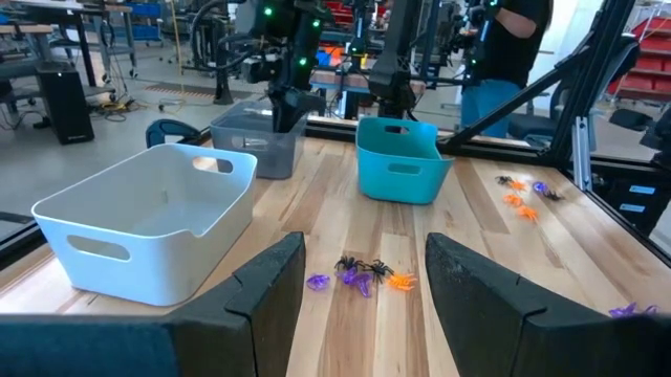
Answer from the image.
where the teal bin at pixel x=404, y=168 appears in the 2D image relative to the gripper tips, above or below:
Above.
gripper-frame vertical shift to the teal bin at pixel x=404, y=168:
Down 8 cm.
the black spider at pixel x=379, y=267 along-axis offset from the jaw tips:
23 cm.
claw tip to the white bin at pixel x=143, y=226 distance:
39 cm.
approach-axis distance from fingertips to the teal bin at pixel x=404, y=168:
37 cm.
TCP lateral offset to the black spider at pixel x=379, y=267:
Right 3 cm.
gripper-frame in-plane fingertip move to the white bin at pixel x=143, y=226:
Left 25 cm / down 12 cm.
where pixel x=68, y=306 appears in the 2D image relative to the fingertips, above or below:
Below.
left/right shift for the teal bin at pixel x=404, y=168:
Right 8 cm.
